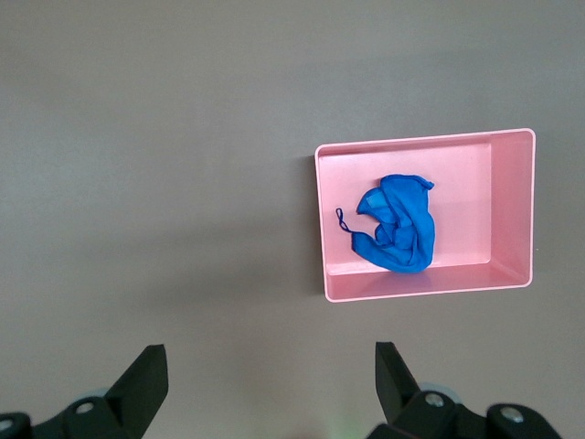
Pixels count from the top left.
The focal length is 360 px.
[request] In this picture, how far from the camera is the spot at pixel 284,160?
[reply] 61.9 centimetres.
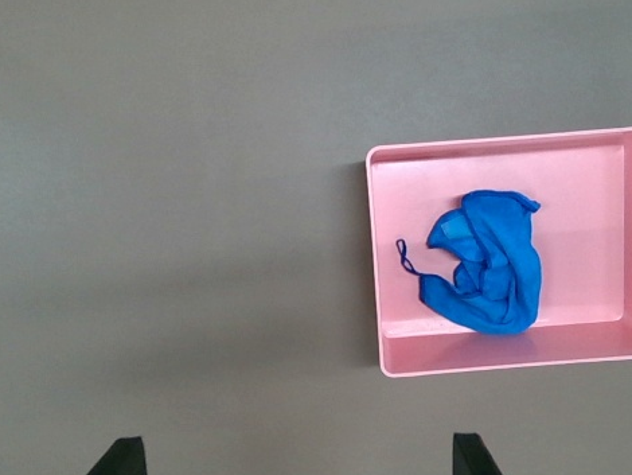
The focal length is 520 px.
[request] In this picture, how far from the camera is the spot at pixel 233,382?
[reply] 66.2 centimetres.
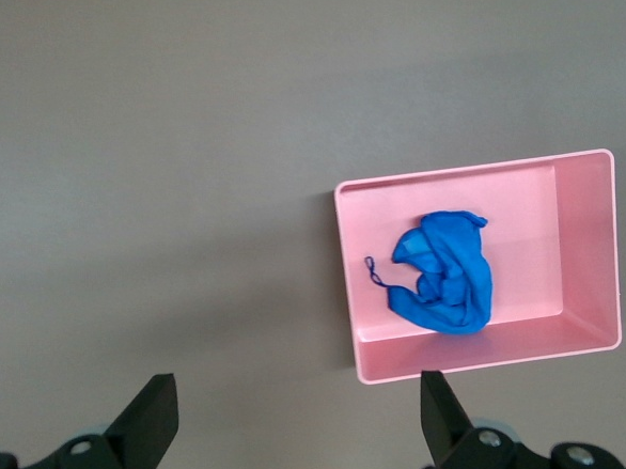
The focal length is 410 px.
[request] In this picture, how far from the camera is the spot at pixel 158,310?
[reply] 58.3 centimetres.
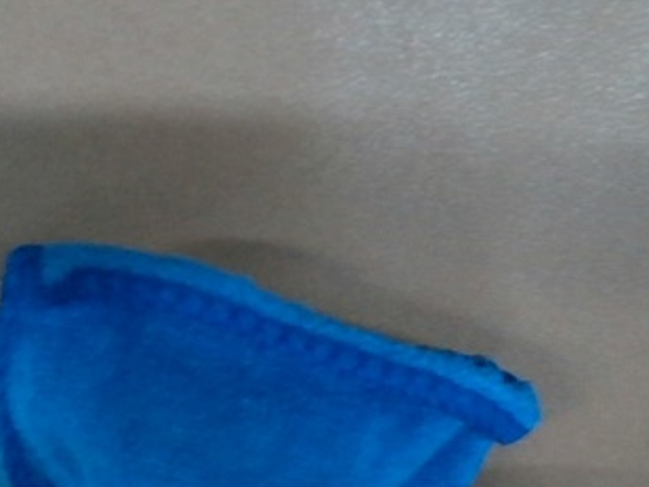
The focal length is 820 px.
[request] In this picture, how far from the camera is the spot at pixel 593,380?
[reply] 16.4 centimetres.
